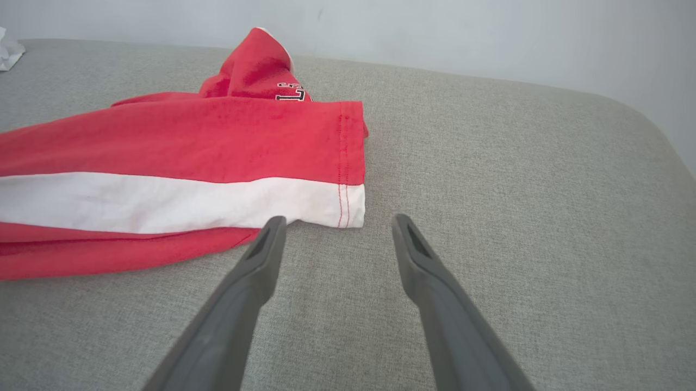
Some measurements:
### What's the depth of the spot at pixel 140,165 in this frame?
The estimated depth of the spot at pixel 140,165 from the camera is 17.2 cm.

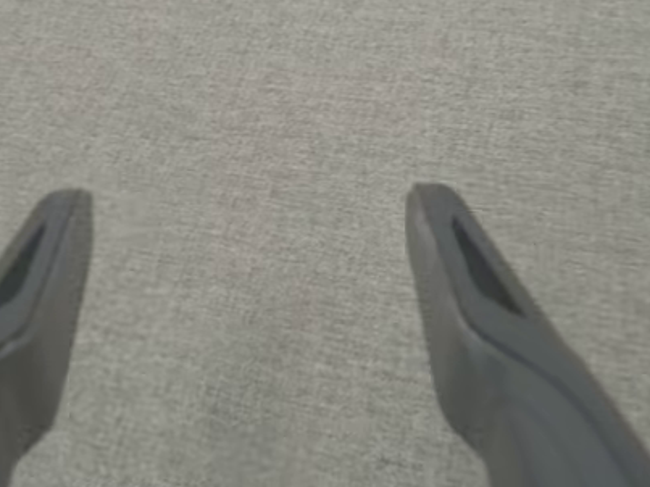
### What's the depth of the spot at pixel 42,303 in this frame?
The estimated depth of the spot at pixel 42,303 from the camera is 8.8 cm.

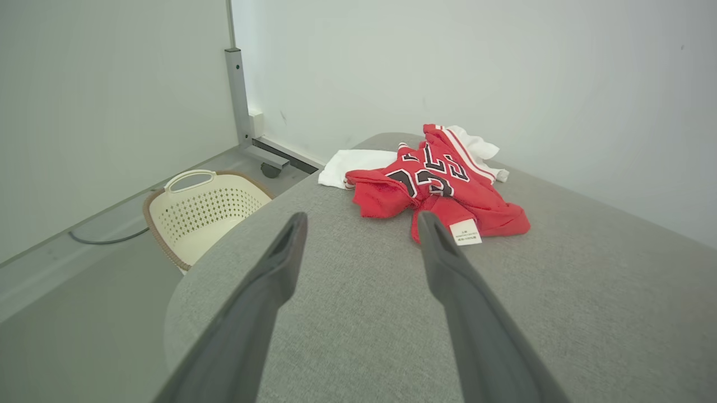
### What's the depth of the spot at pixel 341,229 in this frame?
The estimated depth of the spot at pixel 341,229 from the camera is 31.0 cm.

